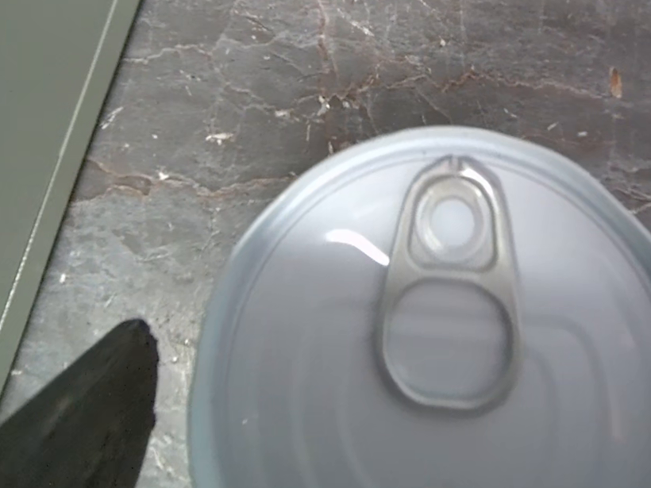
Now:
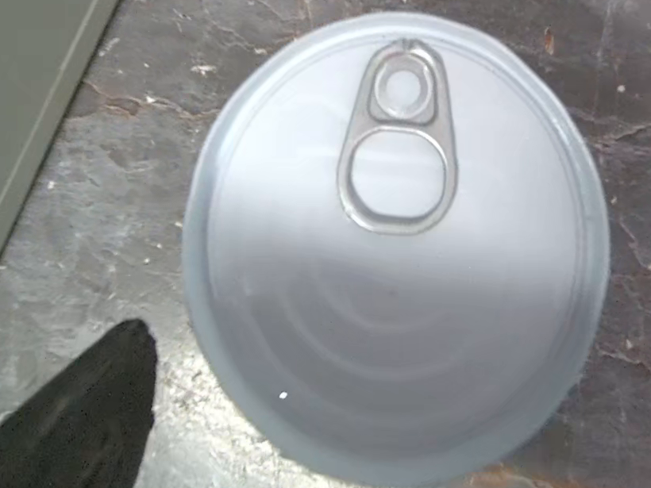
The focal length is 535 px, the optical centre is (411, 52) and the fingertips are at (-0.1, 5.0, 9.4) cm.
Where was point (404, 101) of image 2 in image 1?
[454, 240]
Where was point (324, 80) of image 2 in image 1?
[355, 210]
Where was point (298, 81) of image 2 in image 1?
[324, 209]
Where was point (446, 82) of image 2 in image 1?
[506, 214]
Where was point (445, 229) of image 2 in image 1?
[510, 408]
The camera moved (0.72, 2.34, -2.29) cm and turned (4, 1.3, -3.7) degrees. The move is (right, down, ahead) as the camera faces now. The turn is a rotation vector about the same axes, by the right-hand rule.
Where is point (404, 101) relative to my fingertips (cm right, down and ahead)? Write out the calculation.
In image 1: (454, 240)
Lens distortion: small
With the camera's turn undone = (454, 240) rotated by (-4, -1.3, 3.7) degrees = (429, 285)
Parallax in y = 285 - 101 = 184 px
Pixels from centre = 285 - 52 = 233 px
Depth = (focal length × move down - pixels from centre × move ahead) / parallax = (535 × 2.34 - 233 × (-2.29)) / 184 = (1251.9 - (-533.57)) / 184 = 1785.47 / 184 = 9.7 cm
Right of the camera = (x - centre x) × depth / focal length = (404 - 411) × 9.7 / 535 = -0.1 cm
Down from the camera = (y - centre y) × depth / focal length = (101 - 52) × 9.7 / 535 = 0.9 cm
Offset = (right, down, depth) - fingertips = (-0.1, 0.9, 9.7) - (-0.1, 5.0, 9.4) = (0.0, -4.1, 0.3) cm
Between the fingers? no
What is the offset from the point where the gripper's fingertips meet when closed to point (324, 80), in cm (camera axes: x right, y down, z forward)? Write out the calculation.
In image 1: (355, 210)
Lens distortion: small
With the camera's turn undone = (355, 210) rotated by (-4, -1.3, 3.7) degrees = (330, 248)
Parallax in y = 248 - 80 = 168 px
Pixels from centre = 248 - 52 = 196 px
Depth = (focal length × move down - pixels from centre × move ahead) / parallax = (535 × 2.34 - 196 × (-2.29)) / 168 = (1251.9 - (-448.84)) / 168 = 1700.74 / 168 = 10.1 cm
Right of the camera = (x - centre x) × depth / focal length = (324 - 411) × 10.1 / 535 = -1.6 cm
Down from the camera = (y - centre y) × depth / focal length = (80 - 52) × 10.1 / 535 = 0.5 cm
Offset = (right, down, depth) - fingertips = (-1.6, 0.5, 10.1) - (-0.1, 5.0, 9.4) = (-1.5, -4.5, 0.7) cm
Between the fingers? no
